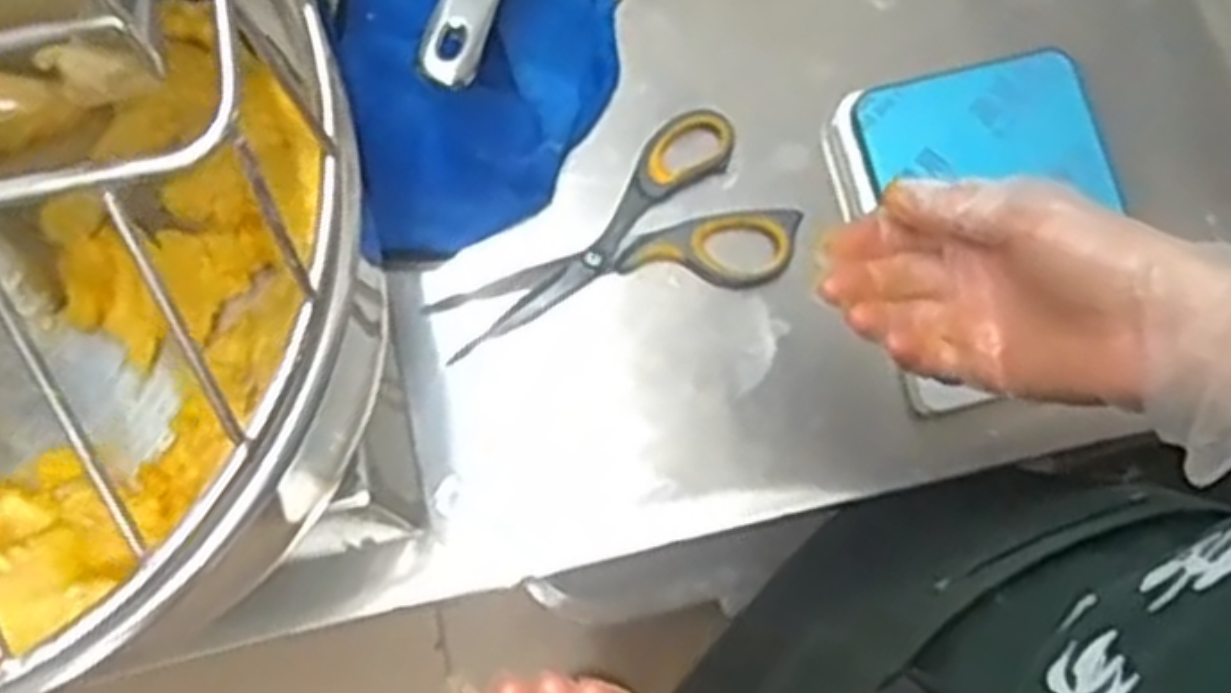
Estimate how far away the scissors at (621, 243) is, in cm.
69.2
